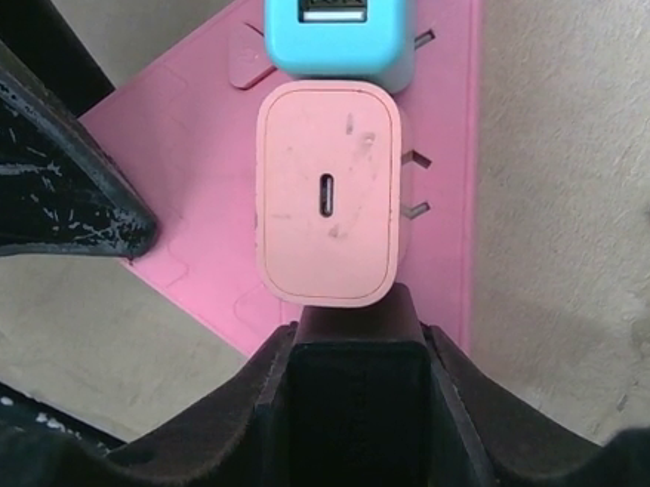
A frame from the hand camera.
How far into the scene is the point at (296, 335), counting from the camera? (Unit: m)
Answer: 0.124 m.
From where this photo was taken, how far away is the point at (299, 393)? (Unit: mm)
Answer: The camera is 116 mm from the point at (299, 393).
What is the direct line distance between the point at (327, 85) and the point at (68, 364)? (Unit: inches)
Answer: ~7.0 in
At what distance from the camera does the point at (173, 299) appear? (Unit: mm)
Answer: That's 175 mm.
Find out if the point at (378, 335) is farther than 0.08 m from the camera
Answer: yes
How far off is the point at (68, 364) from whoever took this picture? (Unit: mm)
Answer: Estimated at 249 mm.
